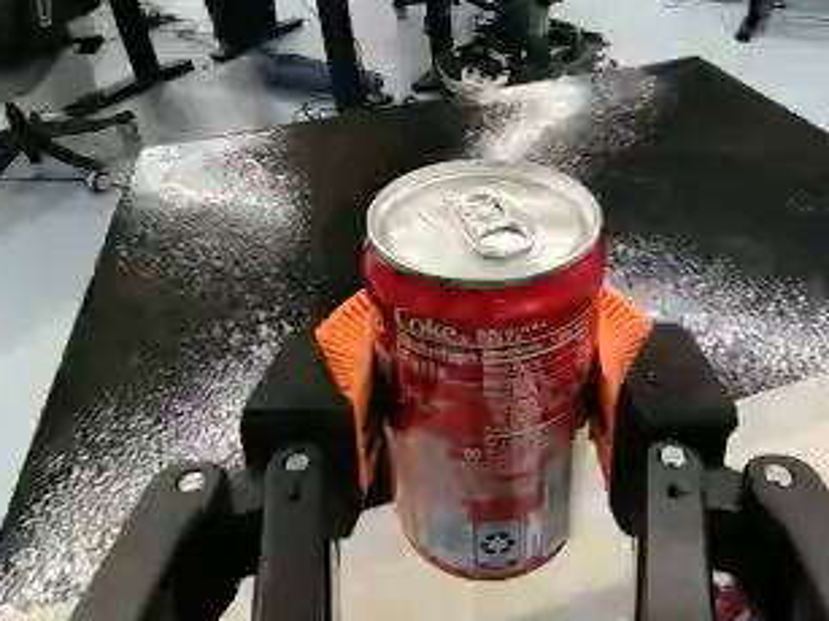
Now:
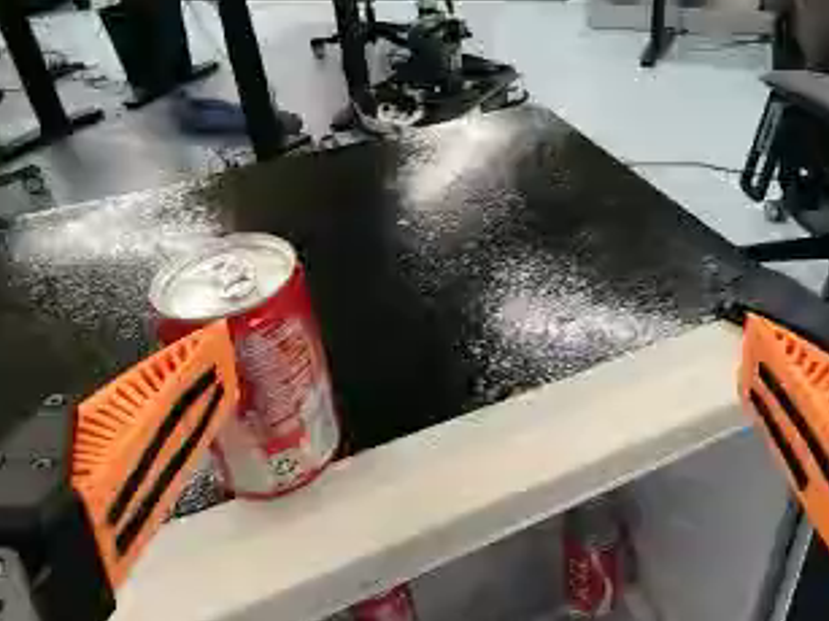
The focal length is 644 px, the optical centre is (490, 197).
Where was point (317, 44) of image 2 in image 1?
[399, 5]
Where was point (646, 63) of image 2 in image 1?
[741, 37]
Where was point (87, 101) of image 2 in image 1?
[178, 52]
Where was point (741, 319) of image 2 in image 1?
out of view
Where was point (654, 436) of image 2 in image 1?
out of view
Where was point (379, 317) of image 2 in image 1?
hidden
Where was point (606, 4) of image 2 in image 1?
out of view
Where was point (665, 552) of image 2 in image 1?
out of view
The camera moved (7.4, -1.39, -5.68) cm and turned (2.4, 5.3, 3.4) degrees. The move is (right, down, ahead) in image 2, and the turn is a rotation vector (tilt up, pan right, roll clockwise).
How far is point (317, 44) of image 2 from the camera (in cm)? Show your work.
Same point in image 1: (399, 5)
Lens distortion: small
Without the rotation = (399, 5) rotated by (-2.4, -5.3, -3.4) degrees = (328, 38)
Parallax in x = 328 - 317 = 11 px
Pixels from centre = 328 - 490 = -162 px
Depth = (focal length * move right - pixels from centre * move ahead) / parallax = (644 * 7.4 - (-162) * (-5.68)) / 11 = (4765.6 - 920.16) / 11 = 3845.44 / 11 = 349.6 cm
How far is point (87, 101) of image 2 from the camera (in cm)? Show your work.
Same point in image 1: (178, 52)
Lens distortion: small
Without the rotation = (178, 52) rotated by (-2.4, -5.3, -3.4) degrees = (96, 95)
Parallax in x = 96 - 87 = 9 px, too small to triangulate
Depth ≈ 298.4 cm
